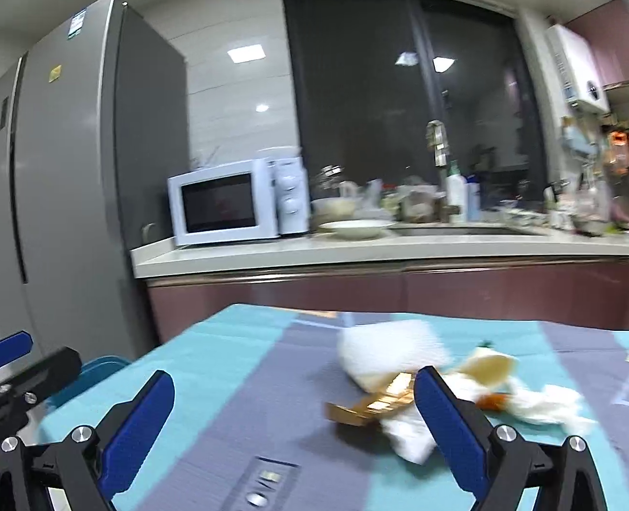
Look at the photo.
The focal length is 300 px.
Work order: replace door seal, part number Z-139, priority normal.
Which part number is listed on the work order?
Z-139

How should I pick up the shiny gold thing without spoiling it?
Grip it lightly by an edge, since it looks thin and could crumple.

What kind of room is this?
It's a kitchen.

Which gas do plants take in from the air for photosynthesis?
Carbon dioxide

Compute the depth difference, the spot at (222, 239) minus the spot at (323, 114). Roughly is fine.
-41 cm.

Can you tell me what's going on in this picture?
Black gripper fingers with blue pads reach toward a table holding crumpled white material and a shiny gold piece, with a fridge, a microwave and a cluttered counter behind.

